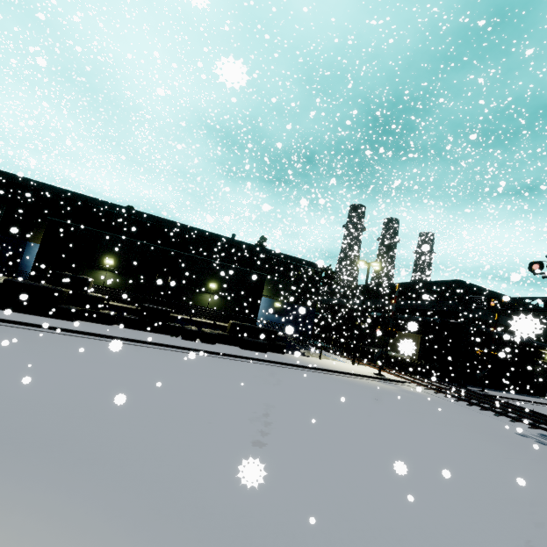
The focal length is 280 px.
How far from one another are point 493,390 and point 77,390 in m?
38.0

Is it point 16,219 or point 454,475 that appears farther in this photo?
point 16,219

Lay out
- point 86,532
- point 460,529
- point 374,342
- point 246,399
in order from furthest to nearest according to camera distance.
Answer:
point 374,342, point 246,399, point 460,529, point 86,532

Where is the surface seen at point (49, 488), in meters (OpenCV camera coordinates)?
(-3.29, 3.17, 4.12)

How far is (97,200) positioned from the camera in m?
28.0

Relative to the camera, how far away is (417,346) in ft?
92.1

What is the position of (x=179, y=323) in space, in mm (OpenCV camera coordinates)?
(-7148, 3854, 21401)

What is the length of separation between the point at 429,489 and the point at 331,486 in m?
2.62

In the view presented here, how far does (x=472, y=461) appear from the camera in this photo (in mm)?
8773

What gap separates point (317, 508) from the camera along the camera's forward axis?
492 centimetres

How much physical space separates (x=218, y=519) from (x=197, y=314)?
732 inches

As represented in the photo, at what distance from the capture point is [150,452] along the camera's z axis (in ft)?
18.3

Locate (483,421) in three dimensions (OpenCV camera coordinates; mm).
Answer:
(11142, 7906, 14807)

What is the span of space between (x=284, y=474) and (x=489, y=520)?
4.27 m

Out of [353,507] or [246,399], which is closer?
[353,507]

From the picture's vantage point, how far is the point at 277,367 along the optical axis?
59.3ft

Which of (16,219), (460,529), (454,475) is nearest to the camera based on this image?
(460,529)

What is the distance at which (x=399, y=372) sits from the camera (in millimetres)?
26660

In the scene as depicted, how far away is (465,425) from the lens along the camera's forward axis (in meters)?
13.2

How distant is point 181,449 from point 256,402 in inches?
177

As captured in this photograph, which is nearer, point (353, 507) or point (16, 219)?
point (353, 507)

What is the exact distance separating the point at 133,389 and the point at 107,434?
3074 mm

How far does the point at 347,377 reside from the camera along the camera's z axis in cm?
2011
